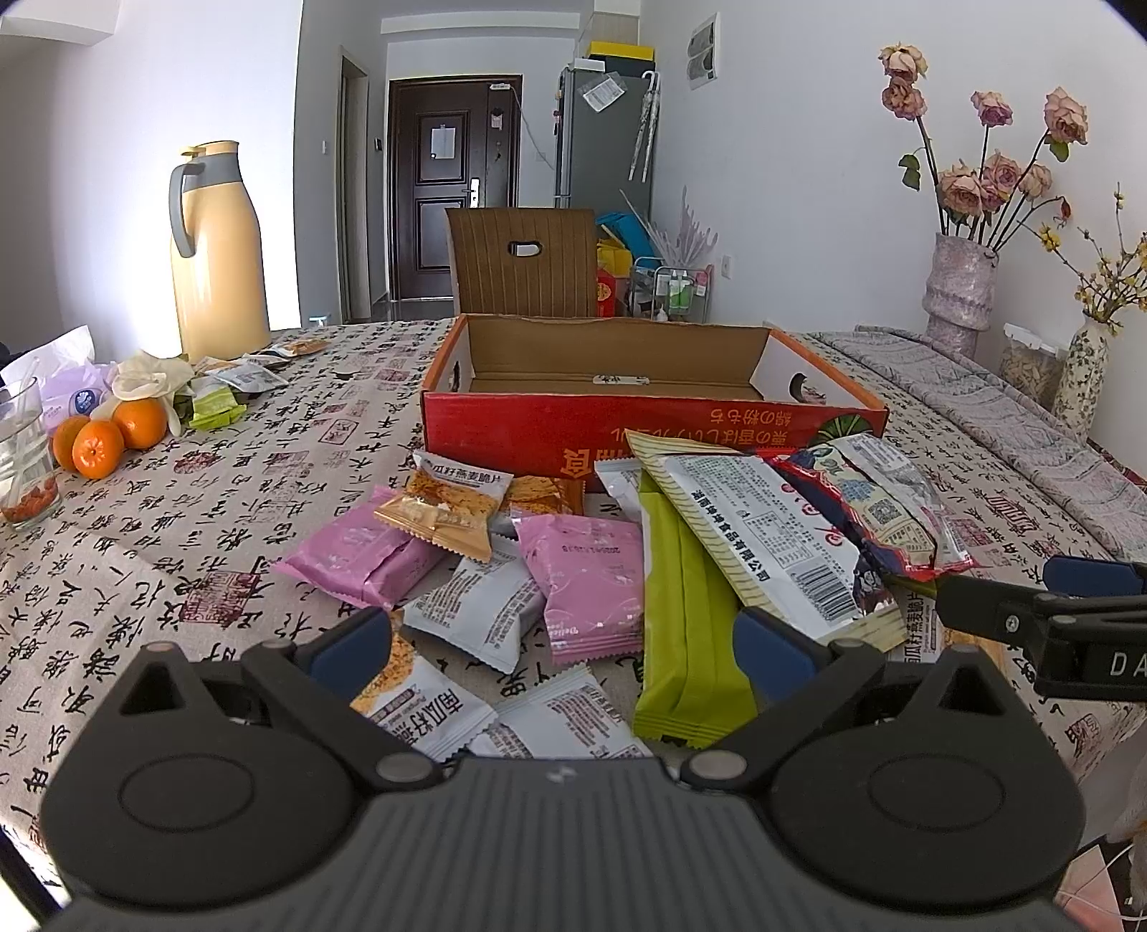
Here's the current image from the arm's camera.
Someone faces the lens and wants the pink packet near (587, 564). Starting from the tan thermos jug, which way should they reach, their left or right?
Answer: left
To start with the rightmost of the two items in the image, which should the arm pick up, the pink packet near (587, 564) or the tan thermos jug?
Answer: the pink packet
Does the pink packet near (587, 564) fall short of being as close to the camera as the tan thermos jug?
Answer: no
Suppose a depth sensor read the pink packet near (587, 564) as exactly as far away as the tan thermos jug, and the reading for the tan thermos jug was accurate. Was the reading for the pink packet near (587, 564) too low or too high?
Answer: too high
